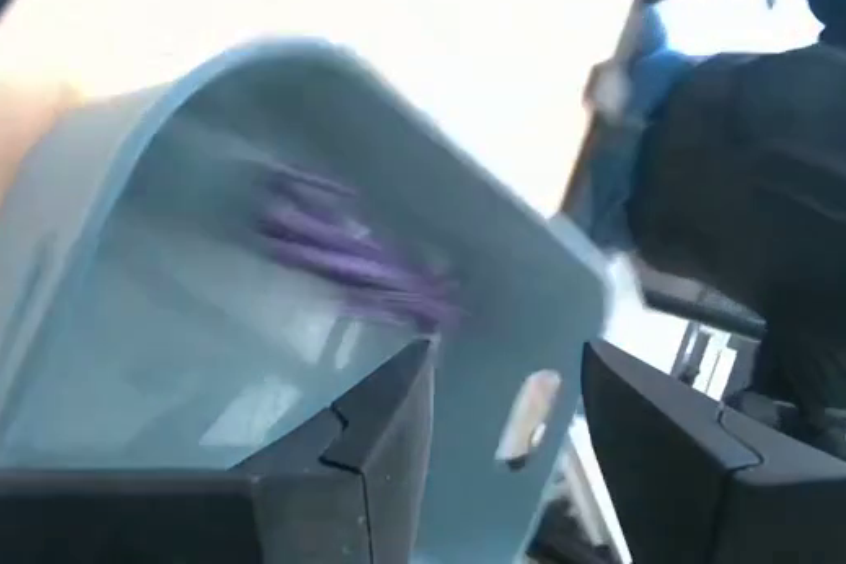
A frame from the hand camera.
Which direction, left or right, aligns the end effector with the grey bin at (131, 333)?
Left
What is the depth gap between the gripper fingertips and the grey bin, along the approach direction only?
0.042 metres
